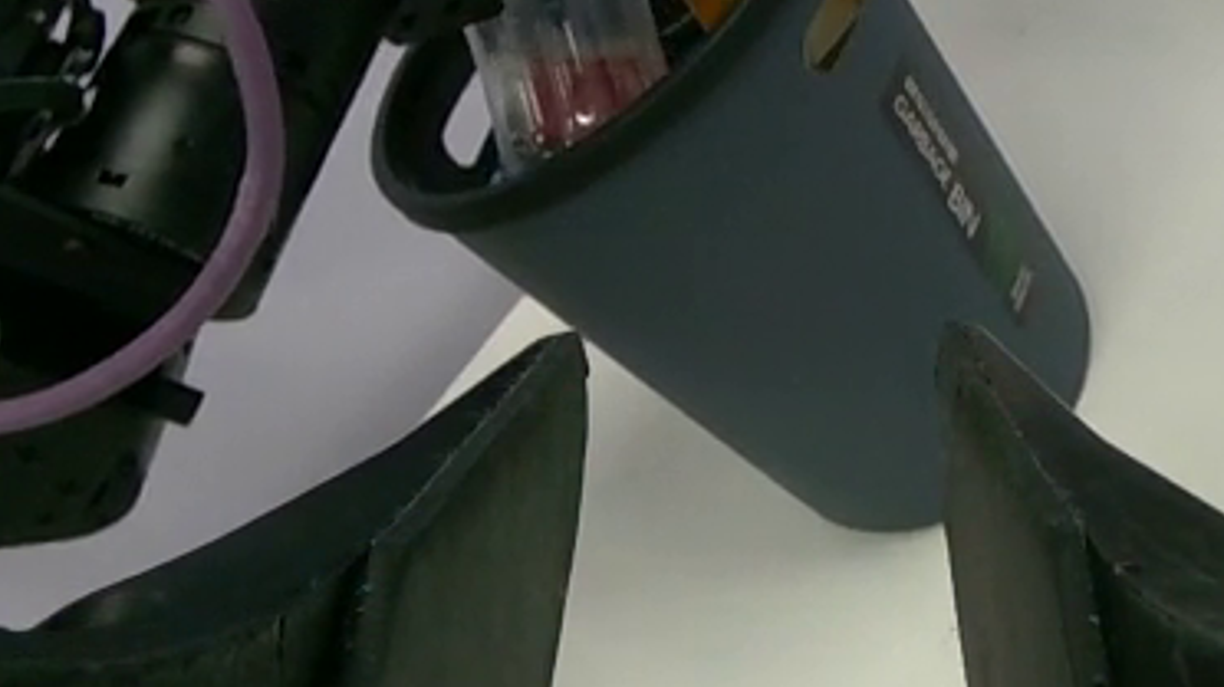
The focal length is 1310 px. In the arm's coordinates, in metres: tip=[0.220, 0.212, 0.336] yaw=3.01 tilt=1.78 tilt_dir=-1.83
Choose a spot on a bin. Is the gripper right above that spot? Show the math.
Bin: pixel (834, 218)
Where the gripper would land: below the image
Error right in the image: about -0.070 m
Error up in the image: about 0.229 m
Image right, in the arm's axes = (cos(yaw), sin(yaw)) = (cos(3.01), sin(3.01)) = (-0.991, 0.131)
Image up, in the arm's axes = (-sin(yaw), cos(yaw)) = (-0.131, -0.991)
Move = error right * image right + error up * image up = -0.070 * (-0.991, 0.131) + 0.229 * (-0.131, -0.991) = (0.039, -0.236) m
Target = tip + move = (0.220, 0.212) + (0.039, -0.236) = (0.259, -0.024) m
Distance to move = sqrt(0.039^2 + (-0.236)^2) = 0.239 m
Lined up (within 0.02 m)? 0.239 >= 0.02, so no
